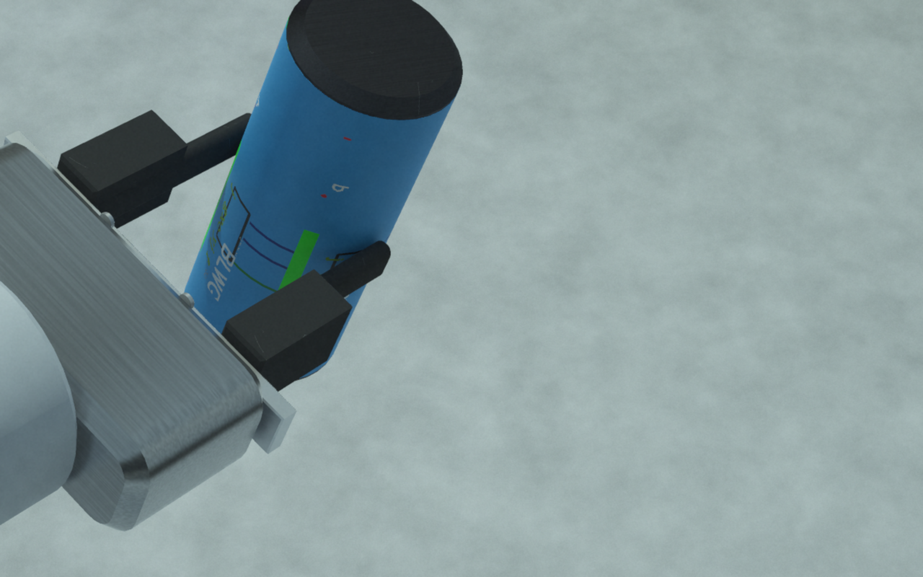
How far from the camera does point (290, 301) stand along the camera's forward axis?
0.63 meters

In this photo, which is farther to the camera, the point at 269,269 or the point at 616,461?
the point at 616,461

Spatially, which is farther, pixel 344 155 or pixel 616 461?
pixel 616 461

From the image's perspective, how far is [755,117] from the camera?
179.6 cm

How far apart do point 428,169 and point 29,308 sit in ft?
3.84

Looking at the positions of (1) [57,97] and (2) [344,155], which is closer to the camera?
(2) [344,155]

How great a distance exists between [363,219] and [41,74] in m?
1.22

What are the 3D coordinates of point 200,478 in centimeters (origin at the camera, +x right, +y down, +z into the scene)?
(-7.1, 5.2, 60.6)

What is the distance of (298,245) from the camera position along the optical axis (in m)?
0.66

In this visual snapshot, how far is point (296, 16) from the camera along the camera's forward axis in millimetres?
630

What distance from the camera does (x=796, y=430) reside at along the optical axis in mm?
1586

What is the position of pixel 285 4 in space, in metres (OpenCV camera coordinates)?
(-0.149, -0.241, 1.881)

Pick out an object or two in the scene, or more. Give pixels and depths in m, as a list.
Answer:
- can (327,149): 0.630 m

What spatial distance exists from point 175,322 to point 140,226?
1.12m

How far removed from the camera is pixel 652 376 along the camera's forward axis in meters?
1.62

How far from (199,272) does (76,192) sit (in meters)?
0.07

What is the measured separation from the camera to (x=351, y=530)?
1.52 m

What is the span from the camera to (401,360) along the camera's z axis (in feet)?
5.33
